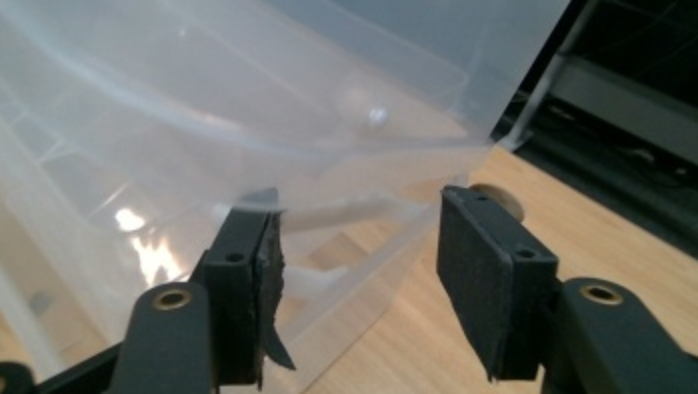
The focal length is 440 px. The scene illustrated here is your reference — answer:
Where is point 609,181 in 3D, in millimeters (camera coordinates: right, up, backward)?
(962, 60, -1659)

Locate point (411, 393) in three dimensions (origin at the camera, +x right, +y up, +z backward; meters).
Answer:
(0.032, -0.101, -0.228)

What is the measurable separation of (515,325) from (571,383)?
0.011 meters

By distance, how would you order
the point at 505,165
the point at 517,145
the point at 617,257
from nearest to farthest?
the point at 617,257, the point at 505,165, the point at 517,145

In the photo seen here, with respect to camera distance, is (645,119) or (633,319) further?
(645,119)

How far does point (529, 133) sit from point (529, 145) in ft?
0.155

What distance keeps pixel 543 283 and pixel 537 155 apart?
69.42 inches

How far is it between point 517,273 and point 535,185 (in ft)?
1.158

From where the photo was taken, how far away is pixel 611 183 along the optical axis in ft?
5.427

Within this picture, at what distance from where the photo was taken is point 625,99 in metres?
1.434

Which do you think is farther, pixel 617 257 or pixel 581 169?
pixel 581 169

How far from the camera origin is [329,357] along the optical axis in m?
0.217

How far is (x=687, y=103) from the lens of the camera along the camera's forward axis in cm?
147.6

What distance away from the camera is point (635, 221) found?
1.515 m

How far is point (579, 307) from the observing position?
0.215 feet

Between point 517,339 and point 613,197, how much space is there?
176.9cm

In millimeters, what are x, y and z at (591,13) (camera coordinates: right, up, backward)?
(733, 560, -1345)

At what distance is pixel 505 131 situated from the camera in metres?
1.769

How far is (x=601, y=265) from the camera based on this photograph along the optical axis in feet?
1.104

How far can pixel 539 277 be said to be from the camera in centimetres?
7.2

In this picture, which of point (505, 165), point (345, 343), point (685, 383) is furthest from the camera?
point (505, 165)

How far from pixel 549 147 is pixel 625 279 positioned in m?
1.564

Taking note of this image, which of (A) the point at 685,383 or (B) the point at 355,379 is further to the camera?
(B) the point at 355,379
